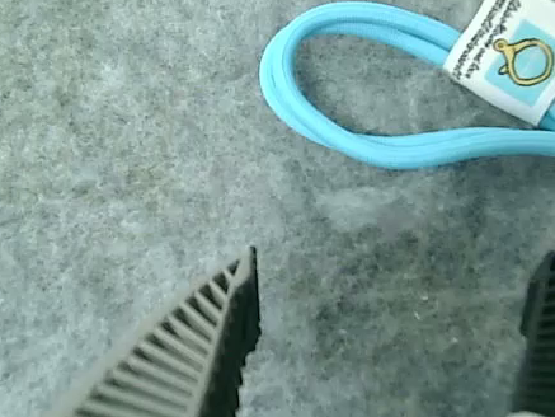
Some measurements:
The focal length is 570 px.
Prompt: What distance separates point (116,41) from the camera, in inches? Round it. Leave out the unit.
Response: 7

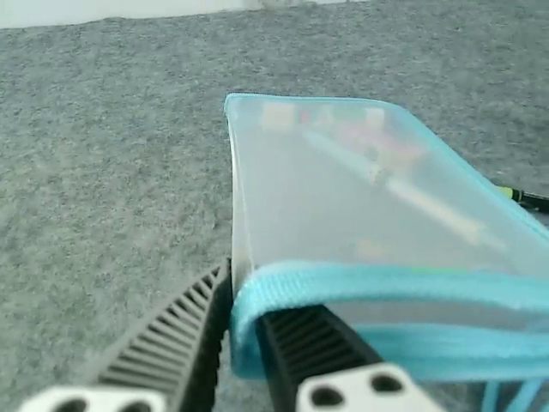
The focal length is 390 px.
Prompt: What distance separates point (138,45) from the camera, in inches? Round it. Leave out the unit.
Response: 12

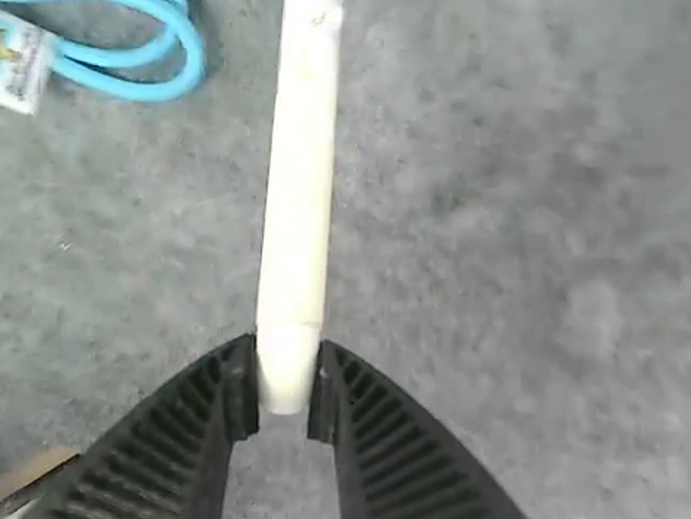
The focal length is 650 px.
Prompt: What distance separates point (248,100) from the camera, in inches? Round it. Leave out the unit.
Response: 9

